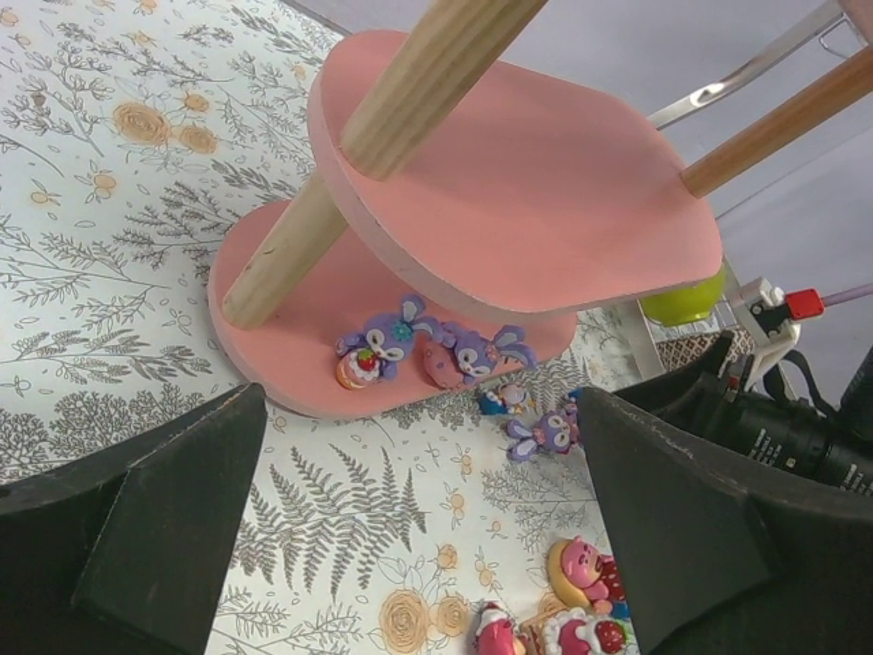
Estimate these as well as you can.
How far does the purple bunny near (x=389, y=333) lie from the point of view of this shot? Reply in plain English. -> Looking through the camera, the purple bunny near (x=389, y=333) is about 35.3 cm away.
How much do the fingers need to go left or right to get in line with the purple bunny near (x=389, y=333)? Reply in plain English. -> Compared with the fingertips, the purple bunny near (x=389, y=333) sits off to the side by 2.3 cm left.
